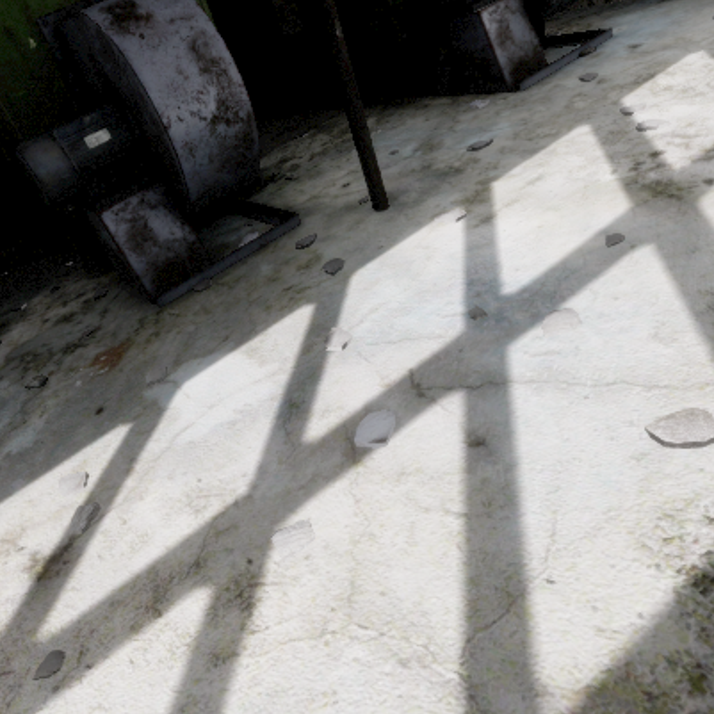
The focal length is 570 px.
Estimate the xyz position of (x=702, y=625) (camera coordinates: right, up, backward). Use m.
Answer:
(0.87, -0.69, -1.58)

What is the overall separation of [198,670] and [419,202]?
3432 mm

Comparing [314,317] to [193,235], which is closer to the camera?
[314,317]

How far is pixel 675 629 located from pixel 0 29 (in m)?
5.37

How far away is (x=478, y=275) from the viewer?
3245mm

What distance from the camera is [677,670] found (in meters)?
1.51

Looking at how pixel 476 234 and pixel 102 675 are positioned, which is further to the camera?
pixel 476 234

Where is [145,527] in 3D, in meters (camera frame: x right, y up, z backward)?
(-0.93, -0.74, -2.37)

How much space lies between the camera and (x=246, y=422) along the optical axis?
9.06 ft

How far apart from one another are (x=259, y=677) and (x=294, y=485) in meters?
0.76

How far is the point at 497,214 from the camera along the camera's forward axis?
12.3 feet

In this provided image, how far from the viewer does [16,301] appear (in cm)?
534

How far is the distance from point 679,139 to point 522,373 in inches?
92.3

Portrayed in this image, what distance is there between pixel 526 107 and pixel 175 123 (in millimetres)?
3176

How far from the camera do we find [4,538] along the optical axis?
2.56 m

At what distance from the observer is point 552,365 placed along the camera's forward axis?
2.50 meters

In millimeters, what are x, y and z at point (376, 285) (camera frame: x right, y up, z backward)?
(96, 432, -3479)

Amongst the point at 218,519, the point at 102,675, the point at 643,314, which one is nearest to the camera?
the point at 102,675

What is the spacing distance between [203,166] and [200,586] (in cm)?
293

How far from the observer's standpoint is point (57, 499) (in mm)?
2687

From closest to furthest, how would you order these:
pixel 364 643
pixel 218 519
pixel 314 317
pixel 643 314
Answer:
pixel 364 643, pixel 218 519, pixel 643 314, pixel 314 317

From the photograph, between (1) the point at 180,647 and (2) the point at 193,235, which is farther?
(2) the point at 193,235

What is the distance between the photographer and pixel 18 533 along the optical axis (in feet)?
8.42
